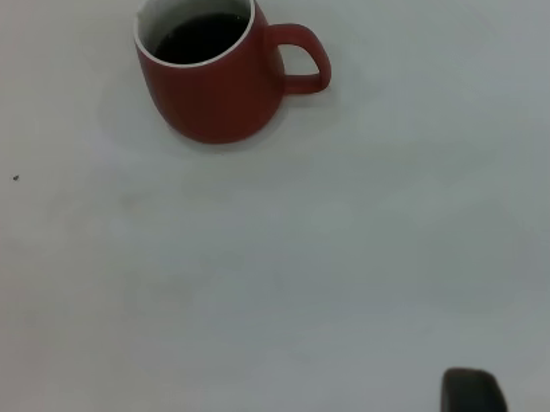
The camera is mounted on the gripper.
**how far between the surface at (x=488, y=258) and the surface at (x=251, y=271)
(Unit: m) Round it. Answer in a sentence.**
The direct distance between the surface at (x=488, y=258) and the surface at (x=251, y=271) works out to 0.15 meters.

**Is the surface at (x=433, y=55) at less than 0.4 meters from the camera? Yes or no?**
No

**What's the camera's distance to the surface at (x=247, y=219) in m? Round it. Answer in a sentence.**
Relative to the camera, the surface at (x=247, y=219) sits at a depth of 0.55 meters.

**What's the distance between the surface at (x=340, y=212) and the surface at (x=201, y=252) in m? Round it. Answer in a sentence.**
The distance separating the surface at (x=340, y=212) and the surface at (x=201, y=252) is roughly 0.10 meters.

